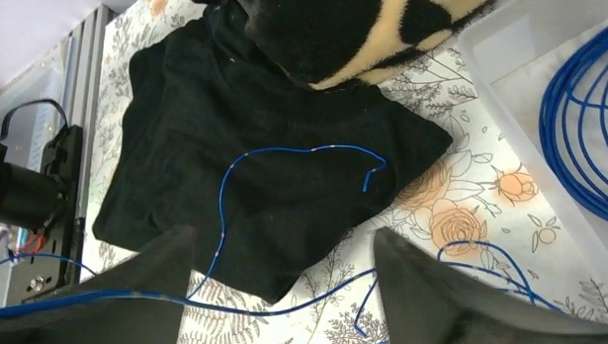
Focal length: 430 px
Would you say the spot at pixel (x=313, y=229) or the spot at pixel (x=237, y=125) is farther from the camera? -> The spot at pixel (x=237, y=125)
Would you say the spot at pixel (x=327, y=134) or the spot at pixel (x=490, y=268) is farther from the camera? -> The spot at pixel (x=327, y=134)
Would you say the spot at pixel (x=238, y=305) or the spot at pixel (x=77, y=318) is farther from the camera? -> The spot at pixel (x=238, y=305)
Can you tell how far the spot at pixel (x=397, y=52) is from the camera? -> 27.2 cm
Please compute the straight-line distance between the spot at pixel (x=238, y=305) and the spot at pixel (x=490, y=268). -> 16.7 cm
What distance is there between the spot at pixel (x=397, y=52) and the spot at pixel (x=313, y=229)? -> 12.3 cm
